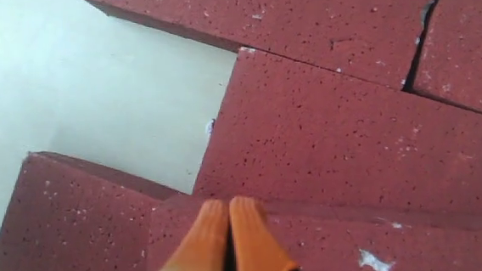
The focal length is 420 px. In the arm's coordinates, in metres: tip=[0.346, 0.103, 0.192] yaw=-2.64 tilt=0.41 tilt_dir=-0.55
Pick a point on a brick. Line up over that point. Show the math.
Brick: pixel (305, 132)
Going straight down, the gripper lands at: (278, 166)
Error right in the image: about 0.017 m
Error up in the image: about 0.023 m
Image right, in the arm's axes = (cos(yaw), sin(yaw)) = (cos(-2.64), sin(-2.64)) = (-0.877, -0.481)
Image up, in the arm's axes = (-sin(yaw), cos(yaw)) = (0.481, -0.877)
Move = error right * image right + error up * image up = 0.017 * (-0.877, -0.481) + 0.023 * (0.481, -0.877) = (-0.004, -0.028) m
Goal = tip + move = (0.346, 0.103) + (-0.004, -0.028) = (0.342, 0.075) m
Distance to move = sqrt((-0.004)^2 + (-0.028)^2) = 0.028 m
Already lined up (within 0.02 m)? 0.028 >= 0.02, so no
